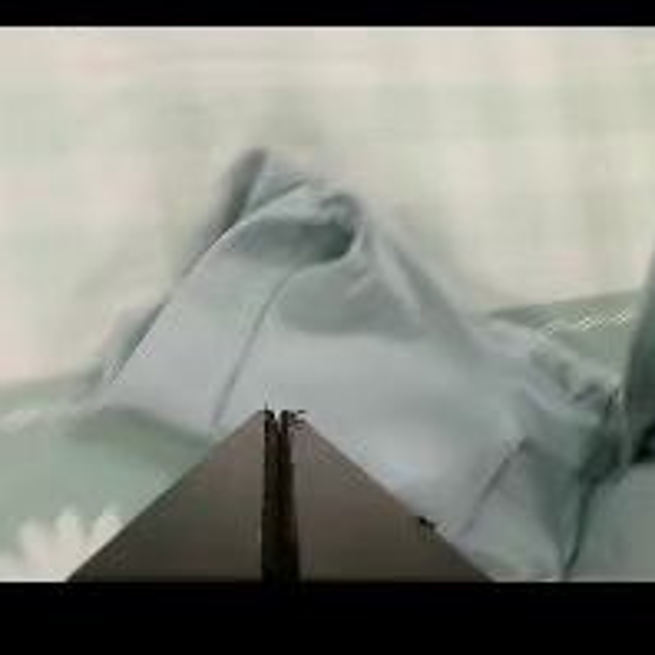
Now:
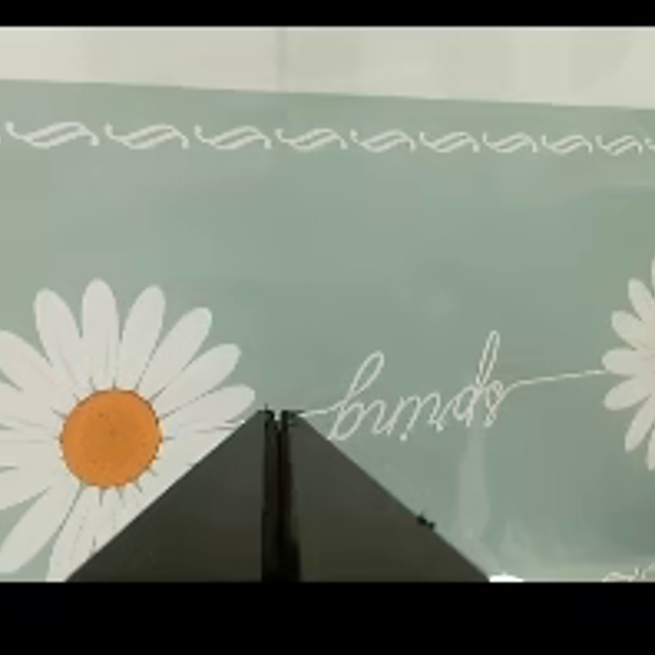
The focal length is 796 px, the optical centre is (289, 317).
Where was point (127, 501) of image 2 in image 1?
out of view
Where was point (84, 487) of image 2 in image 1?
out of view
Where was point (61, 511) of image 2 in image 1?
out of view
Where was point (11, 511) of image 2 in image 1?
out of view
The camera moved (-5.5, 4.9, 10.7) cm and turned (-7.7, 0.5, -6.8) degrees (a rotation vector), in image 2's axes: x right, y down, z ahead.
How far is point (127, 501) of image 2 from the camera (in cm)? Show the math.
Same point in image 1: out of view, so can't triangulate
Depth ≈ 30.5 cm
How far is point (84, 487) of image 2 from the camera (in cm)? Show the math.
Same point in image 1: out of view, so can't triangulate
Depth ≈ 29.8 cm
